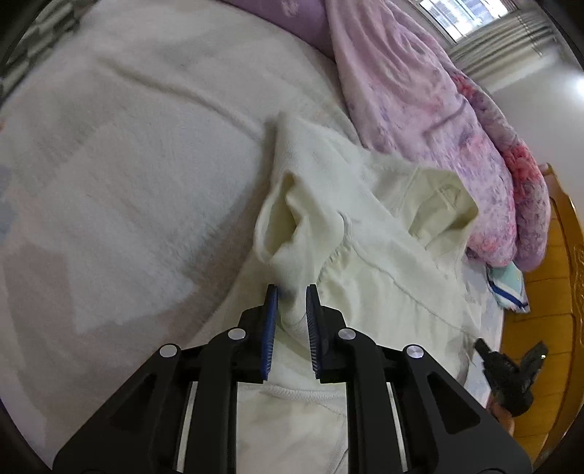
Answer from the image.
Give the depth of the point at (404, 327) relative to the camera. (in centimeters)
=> From the lens, the point at (404, 327) is about 19.8 centimeters away.
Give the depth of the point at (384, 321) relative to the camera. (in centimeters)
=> From the lens, the point at (384, 321) is about 19.5 centimeters away.
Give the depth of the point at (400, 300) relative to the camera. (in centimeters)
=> From the lens, the point at (400, 300) is about 21.2 centimeters away.
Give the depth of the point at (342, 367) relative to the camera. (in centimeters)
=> From the lens, the point at (342, 367) is about 6.5 centimeters away.
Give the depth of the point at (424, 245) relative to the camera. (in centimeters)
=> From the lens, the point at (424, 245) is about 31.1 centimeters away.
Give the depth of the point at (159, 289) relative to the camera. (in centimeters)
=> From the lens, the point at (159, 289) is about 13.1 centimeters away.
